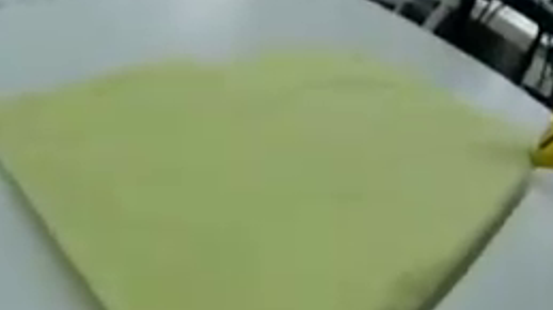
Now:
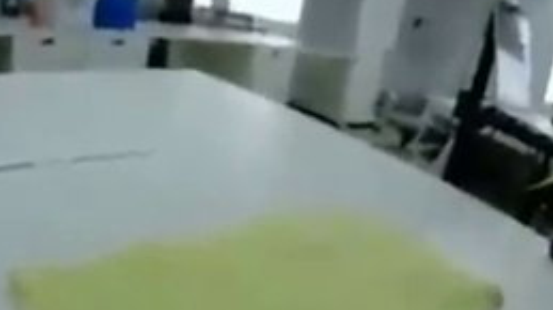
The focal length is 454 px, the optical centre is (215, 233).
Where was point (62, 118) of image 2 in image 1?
out of view
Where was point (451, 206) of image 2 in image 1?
[462, 64]
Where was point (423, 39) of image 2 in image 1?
out of view
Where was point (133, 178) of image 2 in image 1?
[116, 7]
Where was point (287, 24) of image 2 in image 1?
out of view
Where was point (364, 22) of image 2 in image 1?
out of view
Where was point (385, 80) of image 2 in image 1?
out of view
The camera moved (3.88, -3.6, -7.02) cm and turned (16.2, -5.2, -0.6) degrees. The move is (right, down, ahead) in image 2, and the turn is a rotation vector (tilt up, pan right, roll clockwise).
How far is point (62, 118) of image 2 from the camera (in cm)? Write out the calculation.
Match in image 1: out of view, so can't triangulate
Estimated depth ≈ 67.9 cm
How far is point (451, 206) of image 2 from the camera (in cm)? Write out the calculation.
Match in image 1: (462, 64)
Lens distortion: too large to triangulate
Estimated depth ≈ 60.2 cm
